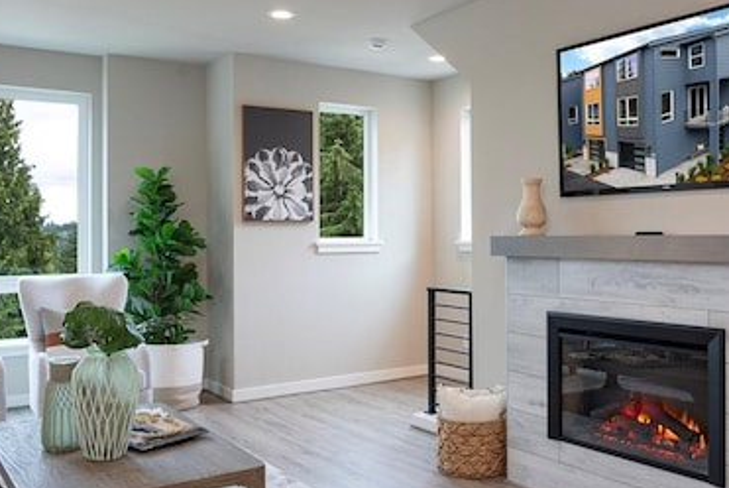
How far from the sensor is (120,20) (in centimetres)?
502

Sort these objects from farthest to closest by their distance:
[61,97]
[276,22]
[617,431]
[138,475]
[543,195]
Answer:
[61,97] → [276,22] → [543,195] → [617,431] → [138,475]

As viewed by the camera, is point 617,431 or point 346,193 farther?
point 346,193

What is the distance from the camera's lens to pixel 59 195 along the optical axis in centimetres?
609

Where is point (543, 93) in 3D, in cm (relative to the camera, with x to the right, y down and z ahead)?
(92, -77, 395)

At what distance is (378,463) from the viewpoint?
13.8ft

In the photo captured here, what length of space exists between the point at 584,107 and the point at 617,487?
1.72m

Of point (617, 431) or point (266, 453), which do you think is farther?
point (266, 453)

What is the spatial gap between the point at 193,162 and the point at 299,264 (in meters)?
1.18

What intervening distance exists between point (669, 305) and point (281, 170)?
3601 mm

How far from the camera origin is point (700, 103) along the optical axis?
10.1ft

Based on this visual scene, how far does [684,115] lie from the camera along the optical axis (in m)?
3.16

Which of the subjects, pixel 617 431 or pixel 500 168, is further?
pixel 500 168

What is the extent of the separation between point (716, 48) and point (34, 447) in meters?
3.08

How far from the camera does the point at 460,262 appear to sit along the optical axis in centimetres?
654

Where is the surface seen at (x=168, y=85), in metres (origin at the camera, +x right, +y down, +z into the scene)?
(-1.50, -1.23, 6.24)

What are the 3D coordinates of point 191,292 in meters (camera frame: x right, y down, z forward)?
(-1.19, 0.33, 5.66)

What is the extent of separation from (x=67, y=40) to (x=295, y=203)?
192 centimetres

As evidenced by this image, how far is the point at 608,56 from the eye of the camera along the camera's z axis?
139 inches

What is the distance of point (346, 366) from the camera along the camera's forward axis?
634cm

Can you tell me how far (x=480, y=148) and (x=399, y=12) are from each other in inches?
40.2

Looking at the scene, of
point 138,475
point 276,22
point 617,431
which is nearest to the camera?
point 138,475

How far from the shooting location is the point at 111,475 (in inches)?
110
